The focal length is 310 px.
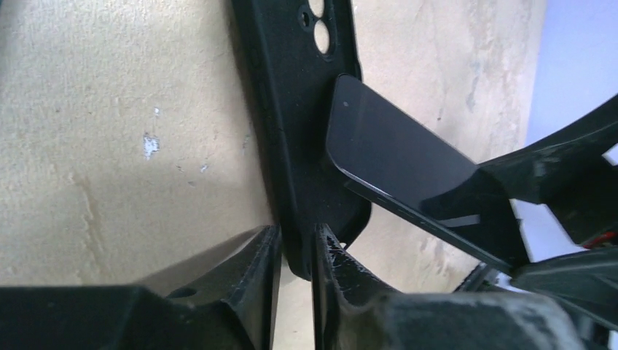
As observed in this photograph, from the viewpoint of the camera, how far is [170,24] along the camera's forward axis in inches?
4.33

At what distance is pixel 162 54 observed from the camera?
110mm

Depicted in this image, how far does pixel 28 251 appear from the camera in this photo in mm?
91

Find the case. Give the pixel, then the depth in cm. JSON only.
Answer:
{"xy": [295, 109], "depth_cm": 15.1}

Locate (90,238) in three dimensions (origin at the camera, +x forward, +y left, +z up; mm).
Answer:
(103, 74, -20)

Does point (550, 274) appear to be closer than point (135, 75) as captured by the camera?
No

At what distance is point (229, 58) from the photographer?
128 mm

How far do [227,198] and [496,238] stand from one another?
0.138 meters

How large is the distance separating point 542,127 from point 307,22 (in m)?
0.643

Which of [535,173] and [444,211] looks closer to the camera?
[444,211]

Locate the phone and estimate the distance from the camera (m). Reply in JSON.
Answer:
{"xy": [393, 160], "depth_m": 0.158}

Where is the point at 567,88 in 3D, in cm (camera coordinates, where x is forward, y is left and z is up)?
(57.5, -47.1, 16.6)

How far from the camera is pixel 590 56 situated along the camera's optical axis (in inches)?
21.59

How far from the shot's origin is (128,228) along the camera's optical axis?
4.35 inches

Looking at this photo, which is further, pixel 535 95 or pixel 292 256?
pixel 535 95

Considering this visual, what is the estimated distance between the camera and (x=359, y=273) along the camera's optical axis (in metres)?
0.086

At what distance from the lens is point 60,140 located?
93mm

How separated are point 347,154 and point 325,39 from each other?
6.8 cm

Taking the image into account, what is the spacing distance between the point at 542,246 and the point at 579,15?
1.464 ft
